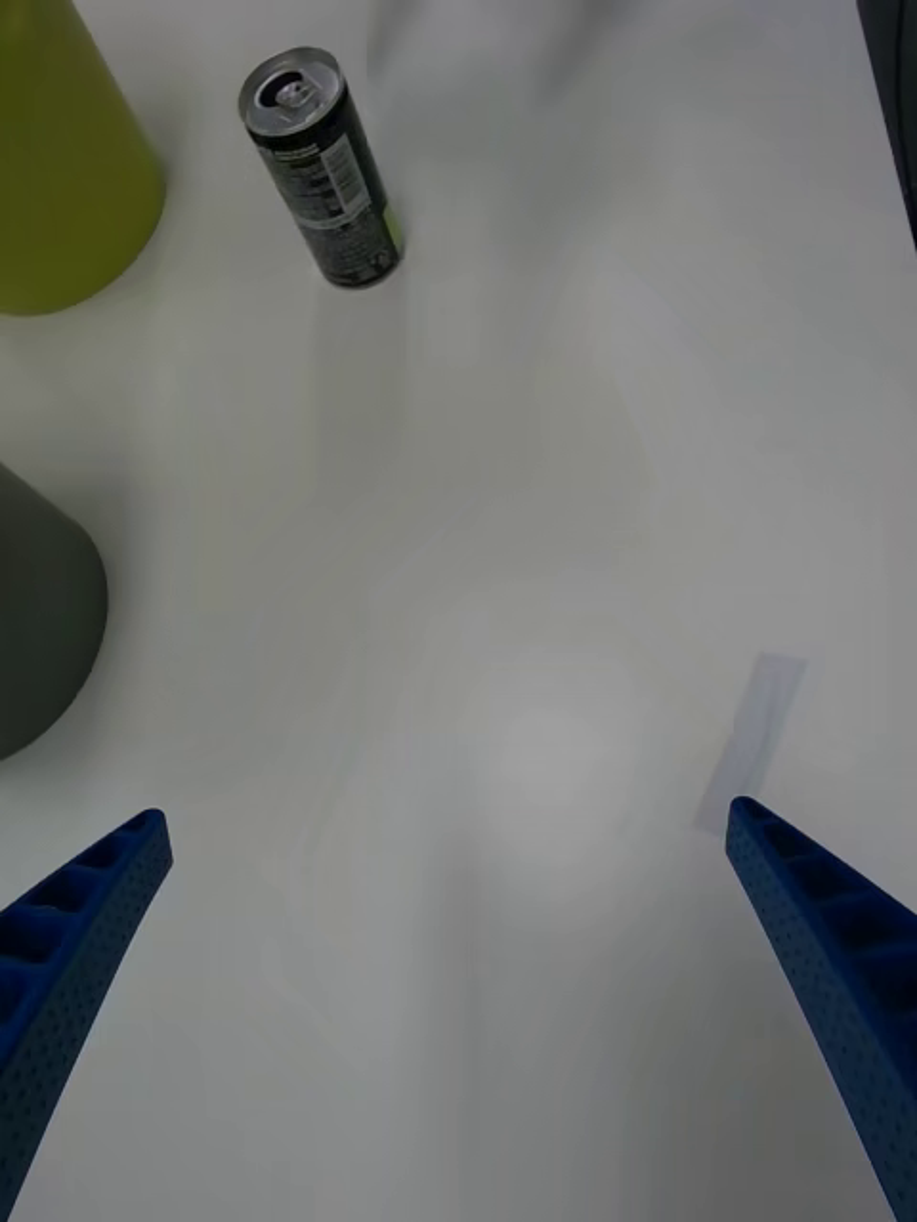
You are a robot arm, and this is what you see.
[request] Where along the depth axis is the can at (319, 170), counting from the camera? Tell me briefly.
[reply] The camera is separated from the can at (319, 170) by 14.4 in.
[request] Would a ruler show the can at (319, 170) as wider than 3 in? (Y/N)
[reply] N.
